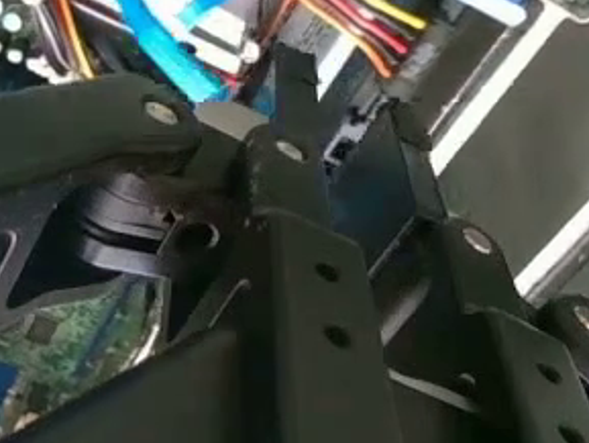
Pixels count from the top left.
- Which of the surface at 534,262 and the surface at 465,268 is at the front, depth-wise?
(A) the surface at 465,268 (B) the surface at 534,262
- A
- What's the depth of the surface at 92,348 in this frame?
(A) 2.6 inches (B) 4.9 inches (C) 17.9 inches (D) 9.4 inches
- C
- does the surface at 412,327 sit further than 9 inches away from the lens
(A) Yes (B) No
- B
